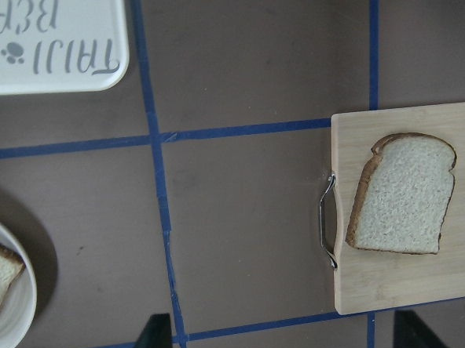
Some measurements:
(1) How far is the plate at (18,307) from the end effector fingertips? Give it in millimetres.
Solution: 366 millimetres
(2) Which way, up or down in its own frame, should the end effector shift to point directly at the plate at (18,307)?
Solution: down
